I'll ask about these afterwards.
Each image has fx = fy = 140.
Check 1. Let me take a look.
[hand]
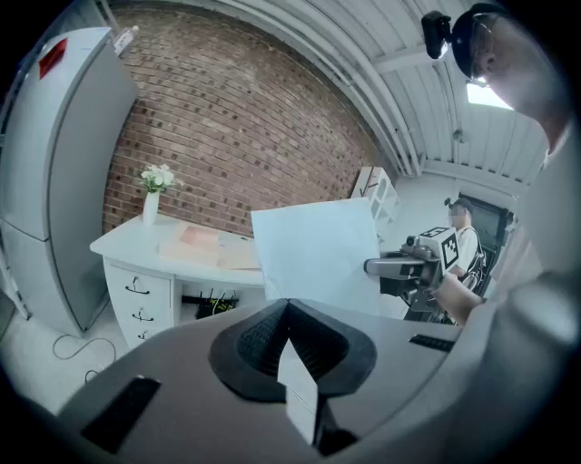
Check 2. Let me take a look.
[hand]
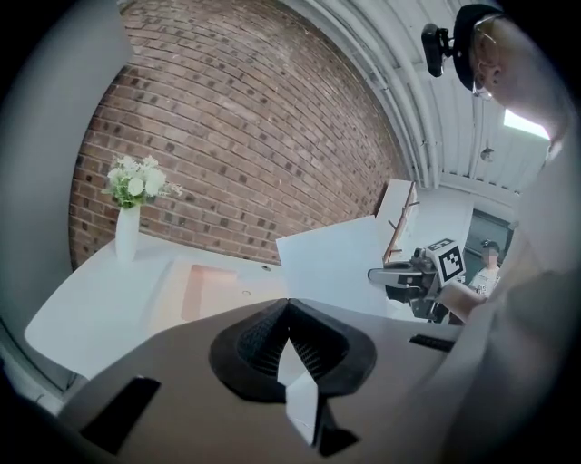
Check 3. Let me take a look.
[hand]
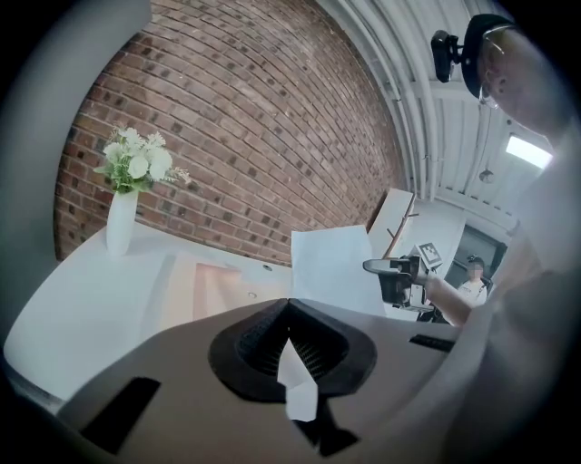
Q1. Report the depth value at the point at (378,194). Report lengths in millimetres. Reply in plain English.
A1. 1338 millimeters, roughly.

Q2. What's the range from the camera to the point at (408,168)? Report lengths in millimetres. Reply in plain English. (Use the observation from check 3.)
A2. Somewhere near 1607 millimeters.

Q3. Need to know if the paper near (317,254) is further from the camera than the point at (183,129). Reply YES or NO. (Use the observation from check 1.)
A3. NO

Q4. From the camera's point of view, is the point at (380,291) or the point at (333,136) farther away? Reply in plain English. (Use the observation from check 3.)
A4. The point at (333,136) lies farther out.

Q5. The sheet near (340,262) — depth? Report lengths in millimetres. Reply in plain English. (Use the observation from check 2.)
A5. 269 millimeters, roughly.

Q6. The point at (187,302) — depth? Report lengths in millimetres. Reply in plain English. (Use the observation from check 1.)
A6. I'd estimate 932 millimeters.

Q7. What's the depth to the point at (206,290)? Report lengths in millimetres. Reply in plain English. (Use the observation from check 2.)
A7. Around 394 millimeters.

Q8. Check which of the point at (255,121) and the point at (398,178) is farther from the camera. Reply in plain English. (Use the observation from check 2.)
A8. That would be the point at (398,178).

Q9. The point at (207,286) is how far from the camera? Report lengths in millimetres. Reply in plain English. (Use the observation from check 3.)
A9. It's 370 millimeters away.

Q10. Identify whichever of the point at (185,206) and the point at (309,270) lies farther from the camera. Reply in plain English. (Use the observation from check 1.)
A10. I think the point at (185,206).

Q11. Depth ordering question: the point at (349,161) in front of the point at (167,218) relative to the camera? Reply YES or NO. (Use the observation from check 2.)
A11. NO

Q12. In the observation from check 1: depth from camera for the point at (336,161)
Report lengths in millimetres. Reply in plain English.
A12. I'd estimate 1342 millimeters.

